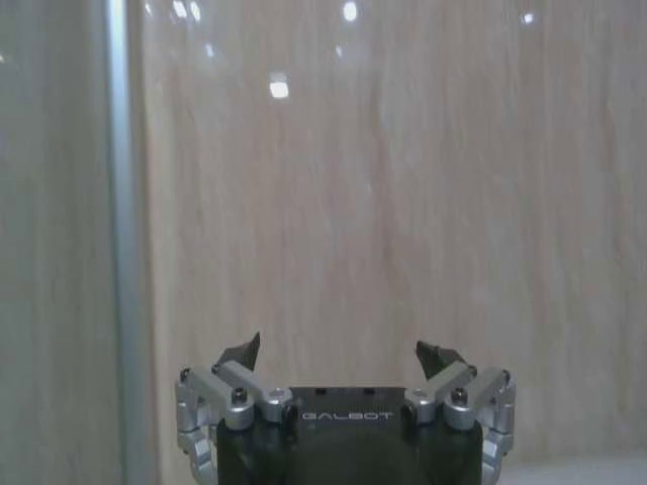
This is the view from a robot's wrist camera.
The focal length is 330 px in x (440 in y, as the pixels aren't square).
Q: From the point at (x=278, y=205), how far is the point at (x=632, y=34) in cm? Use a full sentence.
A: In the real scene, the point at (x=278, y=205) and the point at (x=632, y=34) are separated by 65.3 cm, point to point.
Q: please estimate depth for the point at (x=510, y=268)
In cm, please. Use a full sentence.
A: Looking through the camera, the point at (x=510, y=268) is about 52.4 cm away.
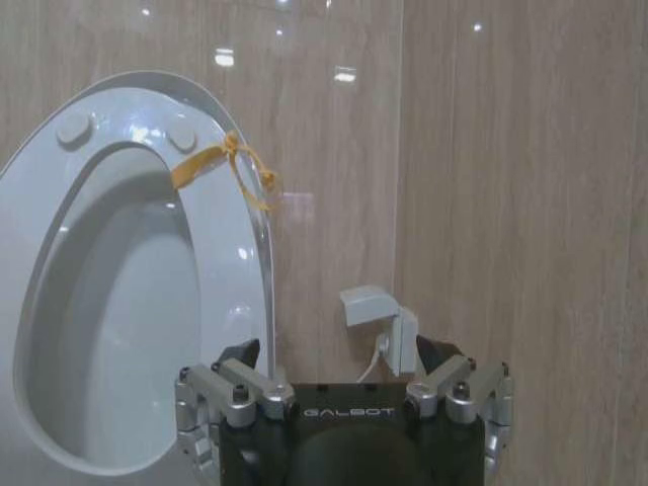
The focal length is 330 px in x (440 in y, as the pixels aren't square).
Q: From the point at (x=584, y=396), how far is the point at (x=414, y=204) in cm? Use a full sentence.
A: In the real scene, the point at (x=584, y=396) and the point at (x=414, y=204) are separated by 49.5 cm, point to point.
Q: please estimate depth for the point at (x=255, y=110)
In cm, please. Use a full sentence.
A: Looking through the camera, the point at (x=255, y=110) is about 75.7 cm away.
